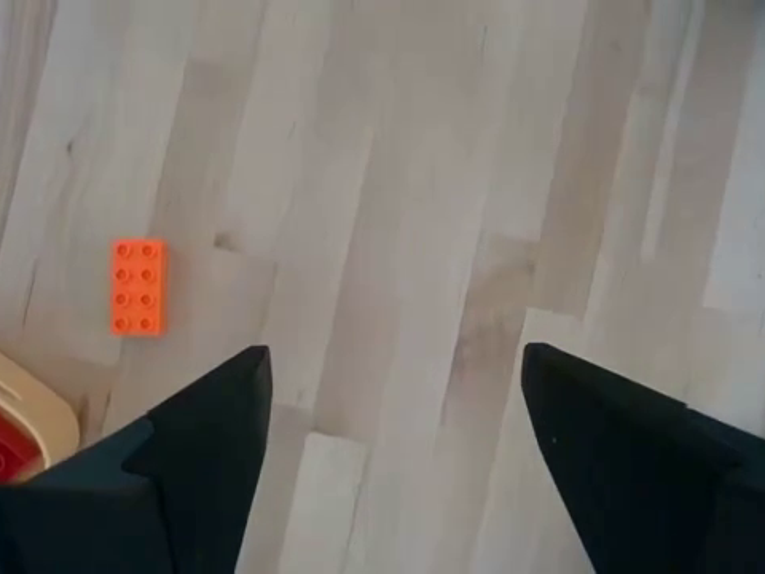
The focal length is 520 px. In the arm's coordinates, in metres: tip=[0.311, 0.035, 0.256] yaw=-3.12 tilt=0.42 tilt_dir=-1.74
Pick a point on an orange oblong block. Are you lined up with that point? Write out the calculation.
Orange oblong block: at (137, 254)
Where the gripper would land: (326, 334)
Gap right in the image ≈ -0.127 m
Gap up in the image ≈ 0.054 m
Image right, in the arm's axes = (cos(yaw), sin(yaw)) = (cos(-3.12), sin(-3.12)) = (-1.000, -0.022)
Image up, in the arm's axes = (-sin(yaw), cos(yaw)) = (0.022, -1.000)
Move = gap right * image right + gap up * image up = -0.127 * (-1.000, -0.022) + 0.054 * (0.022, -1.000) = (0.128, -0.051) m
Goal = tip + move = (0.311, 0.035) + (0.128, -0.051) = (0.439, -0.016) m
Length of the move = sqrt(0.128^2 + (-0.051)^2) = 0.138 m
Lined up (within 0.02 m)? 0.138 >= 0.02, so no
